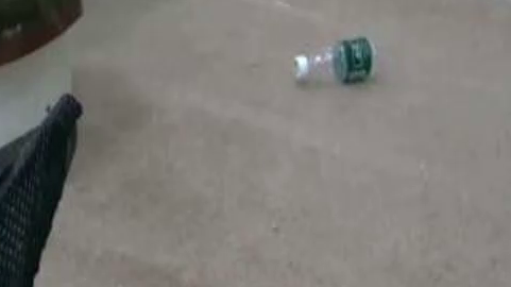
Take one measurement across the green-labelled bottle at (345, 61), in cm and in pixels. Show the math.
True size: about 15.3 cm
Edges: (293, 69), (374, 57)
Apparent size = sqrt((374 - 293)^2 + (69 - 57)^2) = 82 px
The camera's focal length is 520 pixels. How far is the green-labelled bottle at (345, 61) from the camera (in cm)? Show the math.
Distance from the camera = focal length * true size / apparent size = 520 * 15.3 / 82 = 97.0 cm
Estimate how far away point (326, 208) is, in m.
0.714
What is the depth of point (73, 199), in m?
0.685
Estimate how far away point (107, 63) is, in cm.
96.2
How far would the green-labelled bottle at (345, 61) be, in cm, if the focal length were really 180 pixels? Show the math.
Distance from the camera = focal length * true size / apparent size = 180 * 15.3 / 82 = 33.6 cm
